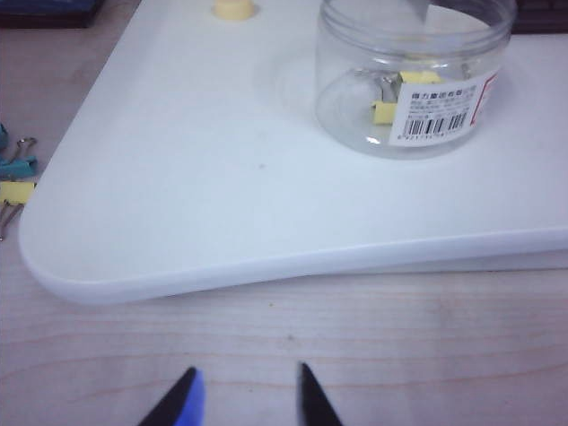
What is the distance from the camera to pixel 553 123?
236mm

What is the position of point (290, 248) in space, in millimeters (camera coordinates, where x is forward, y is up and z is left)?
(184, -16, -3)

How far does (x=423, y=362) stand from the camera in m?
0.202

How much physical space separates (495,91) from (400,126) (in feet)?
0.321

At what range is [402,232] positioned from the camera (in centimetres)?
18.7

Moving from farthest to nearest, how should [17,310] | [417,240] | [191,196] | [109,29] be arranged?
1. [109,29]
2. [17,310]
3. [191,196]
4. [417,240]

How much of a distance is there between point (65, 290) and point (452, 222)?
175 millimetres

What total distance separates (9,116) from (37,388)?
0.858ft

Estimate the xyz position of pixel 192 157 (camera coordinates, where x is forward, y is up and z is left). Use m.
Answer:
(0.227, 0.031, 0.051)

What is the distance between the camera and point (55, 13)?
1.511 feet

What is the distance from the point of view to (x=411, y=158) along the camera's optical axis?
220 mm

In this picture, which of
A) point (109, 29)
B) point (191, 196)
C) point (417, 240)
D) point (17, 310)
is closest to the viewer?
point (417, 240)

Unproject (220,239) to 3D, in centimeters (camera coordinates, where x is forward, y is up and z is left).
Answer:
(18.8, -1.2, 2.9)

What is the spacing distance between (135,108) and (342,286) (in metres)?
0.168

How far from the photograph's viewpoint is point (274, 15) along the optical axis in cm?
34.5

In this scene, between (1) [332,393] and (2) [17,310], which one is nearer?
(1) [332,393]

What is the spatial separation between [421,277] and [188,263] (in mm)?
133

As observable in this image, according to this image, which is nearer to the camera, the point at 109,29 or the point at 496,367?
the point at 496,367

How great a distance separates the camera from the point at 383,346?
0.208m

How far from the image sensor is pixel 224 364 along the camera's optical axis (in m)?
0.205

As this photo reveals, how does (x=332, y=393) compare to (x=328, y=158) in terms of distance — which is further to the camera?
(x=328, y=158)

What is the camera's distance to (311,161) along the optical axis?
0.727 ft

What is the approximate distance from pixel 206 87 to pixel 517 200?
0.198 meters
